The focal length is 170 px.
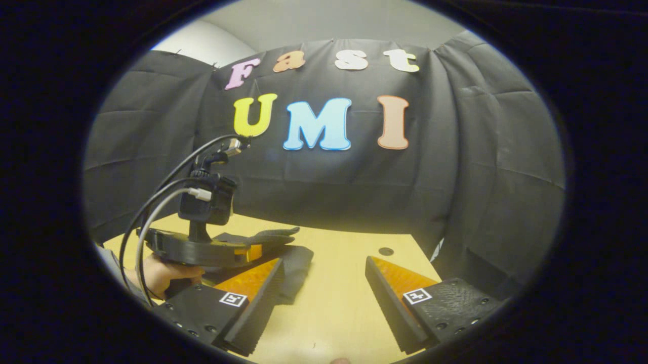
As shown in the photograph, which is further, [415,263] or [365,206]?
[365,206]

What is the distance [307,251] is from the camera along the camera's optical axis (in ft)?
1.472

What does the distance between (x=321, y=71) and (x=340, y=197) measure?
78.3 centimetres

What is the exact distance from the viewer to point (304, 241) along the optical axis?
60.7 cm

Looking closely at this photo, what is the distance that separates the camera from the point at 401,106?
592mm

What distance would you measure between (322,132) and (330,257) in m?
0.607

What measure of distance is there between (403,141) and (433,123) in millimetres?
205

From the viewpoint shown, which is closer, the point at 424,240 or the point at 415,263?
the point at 415,263

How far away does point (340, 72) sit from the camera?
0.626 meters

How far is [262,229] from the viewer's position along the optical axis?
685 millimetres

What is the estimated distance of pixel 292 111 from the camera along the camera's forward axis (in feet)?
2.438

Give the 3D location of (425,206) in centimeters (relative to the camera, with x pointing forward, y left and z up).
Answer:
(67.8, -50.0, -4.4)

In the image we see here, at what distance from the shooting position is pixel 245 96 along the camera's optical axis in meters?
0.795

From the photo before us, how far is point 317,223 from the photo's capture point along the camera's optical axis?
83.9 cm

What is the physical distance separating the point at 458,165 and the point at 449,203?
21.8cm

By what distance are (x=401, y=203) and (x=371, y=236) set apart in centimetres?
23.1

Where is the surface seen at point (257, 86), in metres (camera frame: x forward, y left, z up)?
(0.760, 0.387, 0.785)

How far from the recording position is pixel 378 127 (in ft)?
2.138

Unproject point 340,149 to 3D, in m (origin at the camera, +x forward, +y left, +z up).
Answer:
(0.722, -0.095, 0.246)

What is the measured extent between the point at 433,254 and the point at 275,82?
142.7 centimetres
